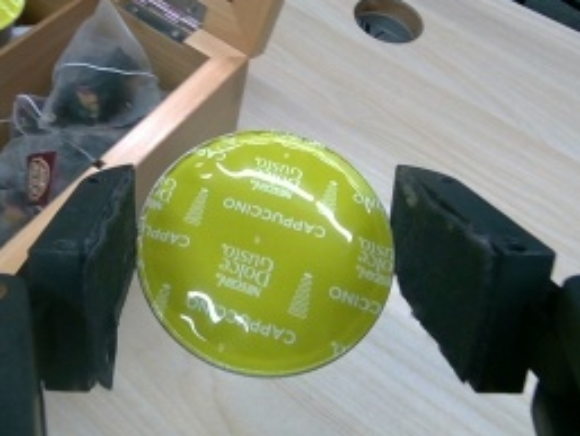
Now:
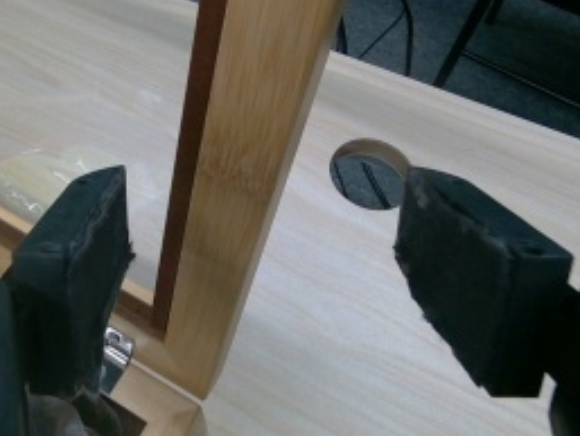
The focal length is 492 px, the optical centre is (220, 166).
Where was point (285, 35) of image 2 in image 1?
out of view
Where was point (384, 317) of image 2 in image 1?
[382, 108]
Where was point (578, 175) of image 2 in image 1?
[558, 47]
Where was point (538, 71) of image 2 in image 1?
hidden
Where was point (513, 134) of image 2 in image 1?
[509, 12]
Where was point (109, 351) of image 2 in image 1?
[184, 20]
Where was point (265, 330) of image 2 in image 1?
[285, 101]
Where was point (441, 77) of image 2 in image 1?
hidden
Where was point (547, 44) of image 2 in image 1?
hidden
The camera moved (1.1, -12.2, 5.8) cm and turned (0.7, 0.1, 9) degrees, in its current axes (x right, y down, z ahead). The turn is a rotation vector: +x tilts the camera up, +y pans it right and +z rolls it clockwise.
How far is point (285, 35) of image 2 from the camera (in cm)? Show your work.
Same point in image 1: out of view, so can't triangulate
Estimated depth ≈ 8.5 cm
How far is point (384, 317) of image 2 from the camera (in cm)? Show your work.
Same point in image 1: (382, 108)
Lens distortion: small
Without the rotation = (382, 108) rotated by (-0.7, -0.1, -9) degrees = (370, 90)
Parallax in y = 90 - 317 = -227 px
Pixels from centre = 90 - 166 = -76 px
Depth = (focal length · move down - pixels from centre · move ahead) / parallax = (492 · (-12.2) - (-76) · 5.8) / (-227) = (-6002.4 - (-440.8)) / (-227) = -5561.6 / (-227) = 24.5 cm
